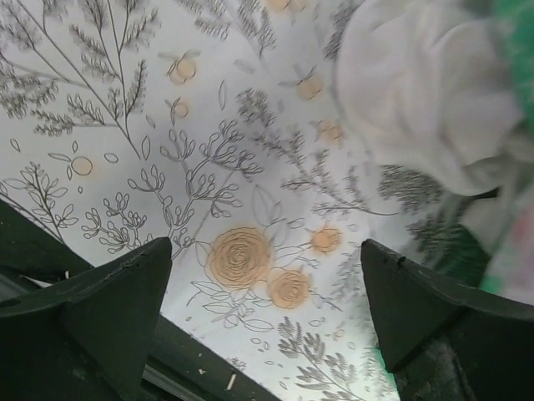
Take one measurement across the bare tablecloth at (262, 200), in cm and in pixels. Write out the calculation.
Physical span ≈ 25.4 cm
Edge pixels: (5, 200), (439, 200)
Apparent span = 439 - 5 = 434 px
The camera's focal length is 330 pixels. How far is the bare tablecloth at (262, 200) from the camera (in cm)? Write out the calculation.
Distance from the camera = focal length * physical span / apparent span = 330 * 25.4 / 434 = 19.3 cm
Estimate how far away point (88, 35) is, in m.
0.144
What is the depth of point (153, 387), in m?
0.205
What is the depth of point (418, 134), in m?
0.184
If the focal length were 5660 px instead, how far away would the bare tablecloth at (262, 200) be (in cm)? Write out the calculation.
Distance from the camera = focal length * physical span / apparent span = 5660 * 25.4 / 434 = 331.3 cm
